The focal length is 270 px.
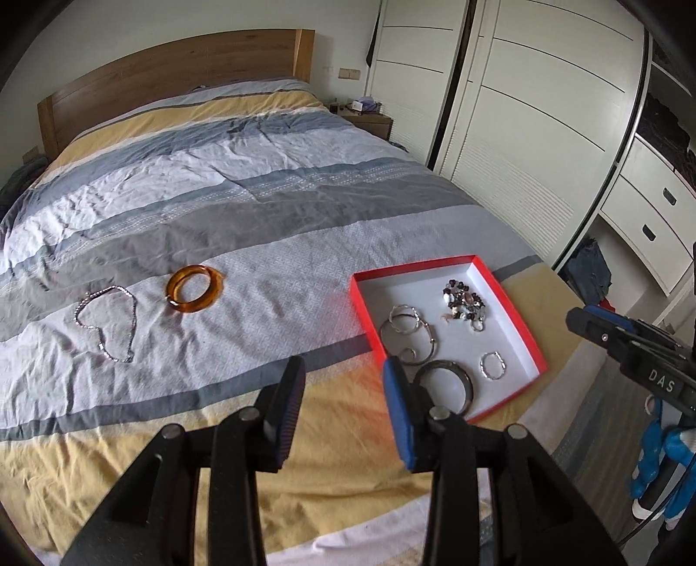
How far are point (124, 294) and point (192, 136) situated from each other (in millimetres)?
755

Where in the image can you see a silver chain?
(107, 320)

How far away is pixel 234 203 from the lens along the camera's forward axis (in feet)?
1.458

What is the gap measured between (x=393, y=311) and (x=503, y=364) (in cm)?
16.6

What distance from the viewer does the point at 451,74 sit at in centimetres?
98.5

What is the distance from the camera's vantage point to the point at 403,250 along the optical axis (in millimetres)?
403

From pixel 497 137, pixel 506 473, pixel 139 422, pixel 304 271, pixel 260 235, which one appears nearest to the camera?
pixel 506 473

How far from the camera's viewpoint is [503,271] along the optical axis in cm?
41.4

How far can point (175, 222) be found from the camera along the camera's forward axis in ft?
1.311

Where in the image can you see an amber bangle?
(195,289)

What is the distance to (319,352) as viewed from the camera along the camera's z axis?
0.283 m

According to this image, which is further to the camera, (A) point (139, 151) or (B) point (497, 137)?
(B) point (497, 137)

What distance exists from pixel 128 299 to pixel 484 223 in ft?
2.196

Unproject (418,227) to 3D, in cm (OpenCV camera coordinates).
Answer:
(13.1, -11.6, 45.1)

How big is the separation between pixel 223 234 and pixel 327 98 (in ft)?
5.797

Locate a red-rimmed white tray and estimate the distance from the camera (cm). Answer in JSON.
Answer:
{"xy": [364, 316], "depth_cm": 29.7}

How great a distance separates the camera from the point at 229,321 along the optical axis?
292 millimetres

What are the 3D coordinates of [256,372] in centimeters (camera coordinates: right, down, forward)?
(-9.1, 8.2, 25.8)

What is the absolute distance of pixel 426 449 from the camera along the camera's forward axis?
65 mm

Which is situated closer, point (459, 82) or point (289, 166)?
point (289, 166)
